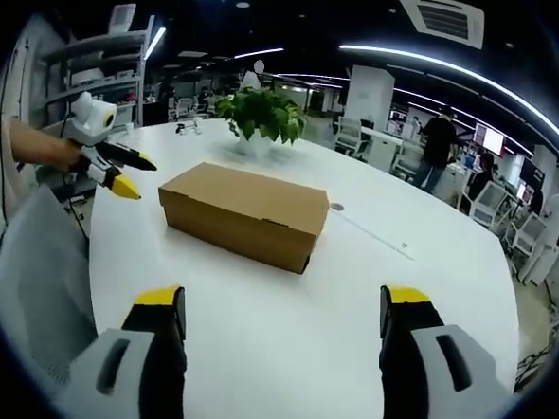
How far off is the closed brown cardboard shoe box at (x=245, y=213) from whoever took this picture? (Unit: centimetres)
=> About 29.5cm.
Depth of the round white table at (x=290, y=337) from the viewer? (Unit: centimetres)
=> About 22.2cm.
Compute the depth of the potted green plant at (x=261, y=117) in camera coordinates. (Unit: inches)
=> About 26.9in.
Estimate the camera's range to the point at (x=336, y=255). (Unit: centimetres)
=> About 37.4cm.
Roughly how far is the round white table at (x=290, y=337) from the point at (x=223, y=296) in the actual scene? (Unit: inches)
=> About 4.4in.
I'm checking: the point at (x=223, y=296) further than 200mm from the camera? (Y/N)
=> Y.
